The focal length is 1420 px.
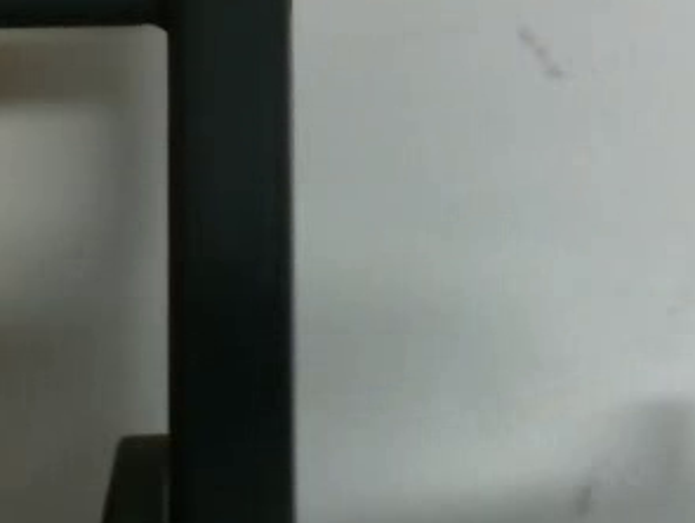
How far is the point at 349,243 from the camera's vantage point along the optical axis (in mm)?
227

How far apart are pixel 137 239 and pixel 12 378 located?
30mm

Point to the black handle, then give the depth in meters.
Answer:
(227,203), 0.147 meters

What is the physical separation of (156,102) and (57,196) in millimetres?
22

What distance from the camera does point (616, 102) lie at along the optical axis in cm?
22.8

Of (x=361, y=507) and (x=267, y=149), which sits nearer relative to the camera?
(x=267, y=149)

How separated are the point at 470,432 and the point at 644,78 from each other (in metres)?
0.062

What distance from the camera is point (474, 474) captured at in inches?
8.73

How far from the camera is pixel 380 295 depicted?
22.6cm

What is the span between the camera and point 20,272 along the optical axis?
227 millimetres

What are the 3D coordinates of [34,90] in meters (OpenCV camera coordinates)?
(-0.051, -0.028, 0.230)

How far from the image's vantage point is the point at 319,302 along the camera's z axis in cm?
22.6

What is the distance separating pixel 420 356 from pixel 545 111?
0.043m

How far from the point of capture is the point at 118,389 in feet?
0.735

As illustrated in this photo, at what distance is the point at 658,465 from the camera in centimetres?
22.1

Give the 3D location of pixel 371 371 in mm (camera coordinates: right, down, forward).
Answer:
(4, 17, 224)

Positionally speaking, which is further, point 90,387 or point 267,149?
point 90,387

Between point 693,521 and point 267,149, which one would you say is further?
point 693,521
